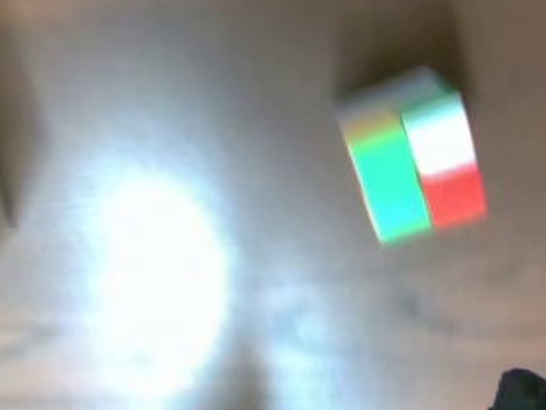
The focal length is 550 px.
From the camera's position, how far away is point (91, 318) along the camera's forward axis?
1.097 ft

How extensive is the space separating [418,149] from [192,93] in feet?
0.373

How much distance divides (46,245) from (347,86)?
0.192 metres

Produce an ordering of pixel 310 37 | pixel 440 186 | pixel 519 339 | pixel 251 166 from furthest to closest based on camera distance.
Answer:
1. pixel 519 339
2. pixel 251 166
3. pixel 310 37
4. pixel 440 186

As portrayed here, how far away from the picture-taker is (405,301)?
329mm

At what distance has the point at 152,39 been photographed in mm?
262

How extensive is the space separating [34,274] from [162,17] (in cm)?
17.2

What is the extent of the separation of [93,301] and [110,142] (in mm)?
105

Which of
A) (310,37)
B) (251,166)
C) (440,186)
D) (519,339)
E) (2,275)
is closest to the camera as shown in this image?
(440,186)

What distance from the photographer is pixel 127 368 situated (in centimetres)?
35.2

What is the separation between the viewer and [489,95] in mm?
275

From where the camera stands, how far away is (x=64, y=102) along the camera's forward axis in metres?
0.274

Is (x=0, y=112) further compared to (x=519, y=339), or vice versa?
(x=519, y=339)

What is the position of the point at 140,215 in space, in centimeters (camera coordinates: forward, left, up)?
(30.3, 7.5, -0.6)

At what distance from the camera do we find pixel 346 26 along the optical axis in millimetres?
260

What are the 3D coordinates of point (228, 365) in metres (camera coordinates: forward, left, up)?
(0.351, 0.029, -0.103)

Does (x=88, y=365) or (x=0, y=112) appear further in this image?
(x=88, y=365)

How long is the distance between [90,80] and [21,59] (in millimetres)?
36

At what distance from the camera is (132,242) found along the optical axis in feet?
1.019

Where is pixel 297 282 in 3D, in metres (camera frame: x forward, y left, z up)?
(0.323, -0.014, -0.045)

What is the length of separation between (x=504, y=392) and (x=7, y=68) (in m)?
0.263

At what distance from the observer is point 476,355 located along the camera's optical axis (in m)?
0.348
